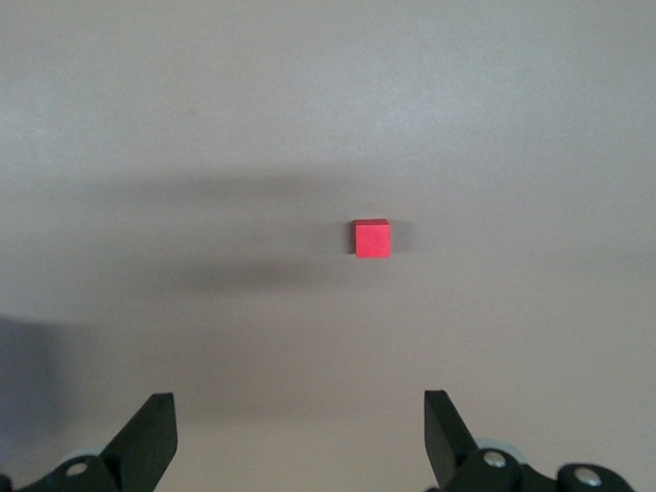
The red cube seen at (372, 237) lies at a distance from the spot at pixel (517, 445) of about 34 centimetres.
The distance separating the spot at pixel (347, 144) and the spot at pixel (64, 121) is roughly 30 centimetres.
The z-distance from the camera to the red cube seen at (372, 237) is 44 centimetres.
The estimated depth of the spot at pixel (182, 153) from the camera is 45 centimetres.
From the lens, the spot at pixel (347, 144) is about 45 centimetres away.
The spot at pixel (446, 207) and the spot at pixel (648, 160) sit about 22 centimetres from each other.
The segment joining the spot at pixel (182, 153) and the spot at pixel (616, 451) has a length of 64 centimetres.
